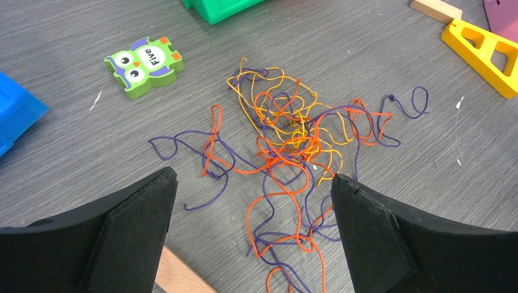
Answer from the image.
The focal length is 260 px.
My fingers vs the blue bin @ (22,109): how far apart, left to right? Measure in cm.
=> 19.1 cm to the left.
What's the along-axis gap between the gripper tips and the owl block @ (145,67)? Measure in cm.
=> About 15.8 cm.
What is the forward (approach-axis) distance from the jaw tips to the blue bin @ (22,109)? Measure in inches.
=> About 3.2 in.
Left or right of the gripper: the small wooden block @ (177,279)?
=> Left.
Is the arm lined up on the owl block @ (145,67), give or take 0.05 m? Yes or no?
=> No.
